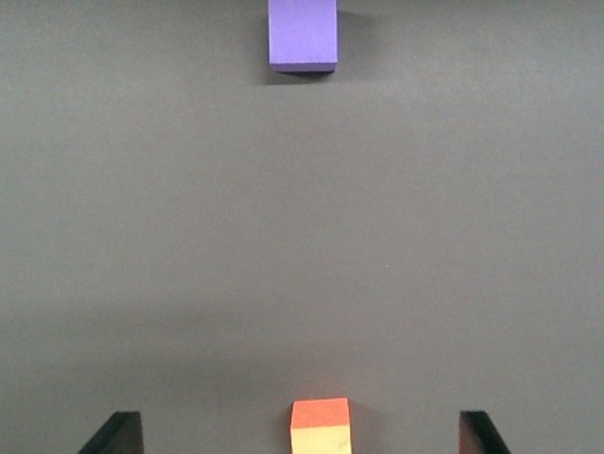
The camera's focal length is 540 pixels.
What's the distance to the orange block from the camera position, in meters? Roughly is fine. Leave out the unit.
0.55
At which pixel can you see a purple block, and how far away, in meters?
(302, 30), 0.49 m
